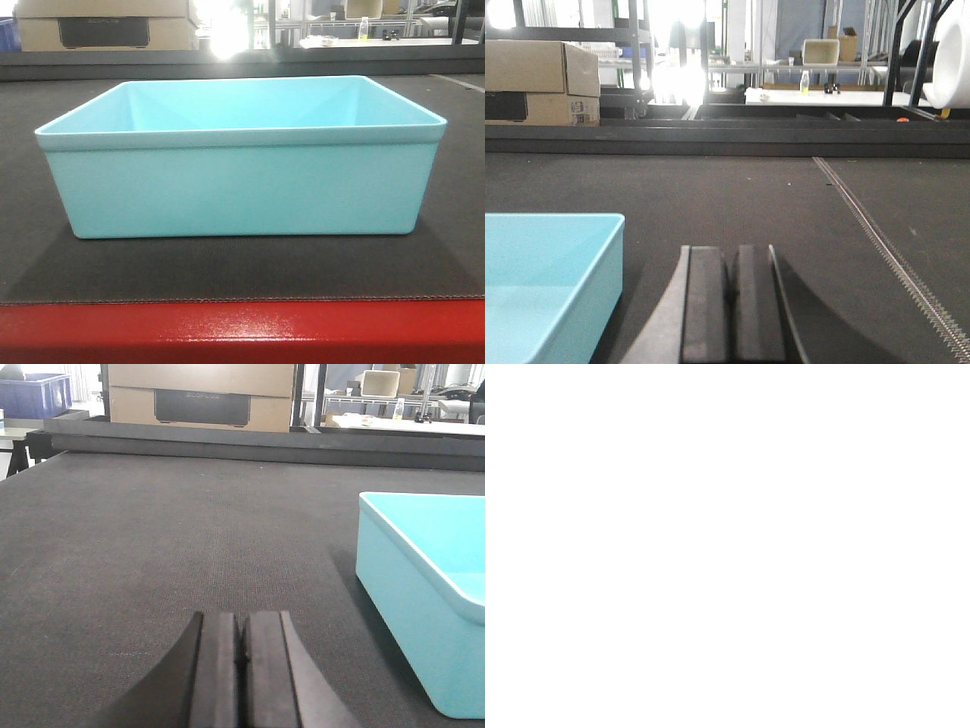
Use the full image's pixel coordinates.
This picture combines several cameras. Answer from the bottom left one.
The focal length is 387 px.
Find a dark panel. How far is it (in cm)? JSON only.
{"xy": [201, 394], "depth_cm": 96.7}
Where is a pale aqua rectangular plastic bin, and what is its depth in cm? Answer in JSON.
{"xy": [425, 606], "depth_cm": 29.5}
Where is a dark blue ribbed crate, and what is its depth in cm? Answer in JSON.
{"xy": [39, 394], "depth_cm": 152.1}
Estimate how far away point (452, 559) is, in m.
0.48
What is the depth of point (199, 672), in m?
0.08
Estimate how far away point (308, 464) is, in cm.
100.4
